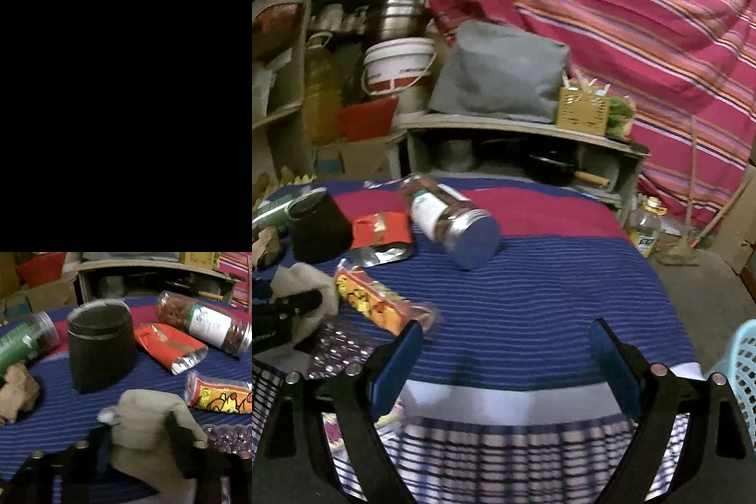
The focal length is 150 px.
- What distance separates the red foil packet at (170, 347) from the camera?
1. 177.9 cm
2. 80.9 cm
3. 16.7 cm
4. 36.8 cm
- 3. 16.7 cm
- What distance separates the black cup at (101, 344) from the camera?
1. 7.0 cm
2. 11.5 cm
- 2. 11.5 cm
- I want the one farther from the camera, the green-label jar at (16, 344) or the crumpled beige paper at (148, 419).
1. the crumpled beige paper
2. the green-label jar
- 2. the green-label jar
- Range to the white-label jar at (210, 325)?
1. 11.7 cm
2. 17.2 cm
- 2. 17.2 cm
- depth of the orange snack wrapper at (232, 394)
1. 64.4 cm
2. 20.8 cm
3. 11.8 cm
4. 36.6 cm
- 3. 11.8 cm
- Looking at this photo, what's the depth of the purple blister pack at (242, 438)?
1. 4.6 cm
2. 48.3 cm
3. 10.0 cm
4. 22.0 cm
- 3. 10.0 cm
- Report the depth value at point (183, 307).
1. 63.5 cm
2. 34.7 cm
3. 18.9 cm
4. 116.4 cm
- 3. 18.9 cm
- I want to know how far point (145, 329) is from the camera.
1. 11.9 cm
2. 18.7 cm
3. 4.8 cm
4. 7.6 cm
- 2. 18.7 cm
